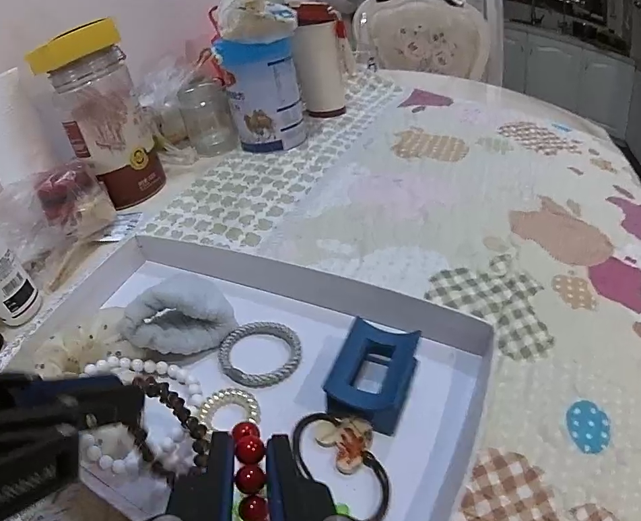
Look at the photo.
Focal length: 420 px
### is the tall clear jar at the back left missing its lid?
No, it has a yellow lid on.

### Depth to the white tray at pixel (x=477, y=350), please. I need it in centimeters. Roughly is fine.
28

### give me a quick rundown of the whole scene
A shallow white box on a dining table holds bead bracelets, hair ties, a fuzzy grey band and a blue plastic piece, with dark gripper parts at the bottom edge. Jars, a blue and white can and plastic bags are crowded along the wall at the left. The table has a patterned cover, and there's a pale chair and some cabinets in the background.

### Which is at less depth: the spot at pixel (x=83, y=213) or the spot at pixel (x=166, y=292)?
spot at pixel (x=166, y=292)

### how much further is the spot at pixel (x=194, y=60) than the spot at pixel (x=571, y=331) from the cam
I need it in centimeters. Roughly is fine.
34

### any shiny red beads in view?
Yes, there's a row of red beads near the gripper.

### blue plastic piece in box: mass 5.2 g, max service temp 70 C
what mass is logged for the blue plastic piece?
5.2 g

